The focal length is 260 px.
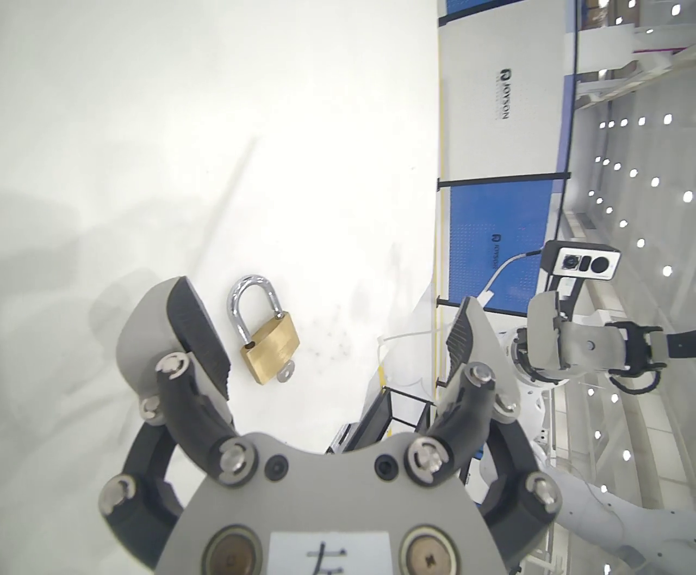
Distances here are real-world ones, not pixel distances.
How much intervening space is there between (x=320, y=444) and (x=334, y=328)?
145mm

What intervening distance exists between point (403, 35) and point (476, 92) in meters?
2.651

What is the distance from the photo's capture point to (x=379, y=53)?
0.885 feet

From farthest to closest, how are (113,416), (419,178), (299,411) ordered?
(419,178) → (299,411) → (113,416)

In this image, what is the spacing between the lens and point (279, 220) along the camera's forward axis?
0.191 meters

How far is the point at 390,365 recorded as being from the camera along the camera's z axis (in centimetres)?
242.6

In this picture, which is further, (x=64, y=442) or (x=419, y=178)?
(x=419, y=178)

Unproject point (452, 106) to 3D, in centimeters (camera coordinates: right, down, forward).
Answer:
(108.4, -172.1, 238.6)

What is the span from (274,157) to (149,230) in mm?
95

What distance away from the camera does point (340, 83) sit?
222mm

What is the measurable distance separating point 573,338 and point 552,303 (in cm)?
4.1

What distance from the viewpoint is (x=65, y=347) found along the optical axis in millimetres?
101

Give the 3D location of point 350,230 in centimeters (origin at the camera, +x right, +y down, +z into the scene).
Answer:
(1.4, -6.1, 27.7)

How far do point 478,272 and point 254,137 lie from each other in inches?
130.76

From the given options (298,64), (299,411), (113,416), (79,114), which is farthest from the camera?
(299,411)

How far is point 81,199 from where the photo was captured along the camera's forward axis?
99 millimetres

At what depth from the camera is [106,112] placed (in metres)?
0.100

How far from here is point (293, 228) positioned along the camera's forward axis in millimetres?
204

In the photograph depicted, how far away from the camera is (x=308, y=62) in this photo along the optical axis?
0.614ft

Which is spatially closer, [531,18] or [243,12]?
[243,12]

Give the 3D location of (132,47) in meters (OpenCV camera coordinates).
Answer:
(-0.089, -0.104, 0.101)

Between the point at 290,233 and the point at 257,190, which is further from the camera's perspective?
the point at 290,233

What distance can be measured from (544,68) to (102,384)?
3062 millimetres
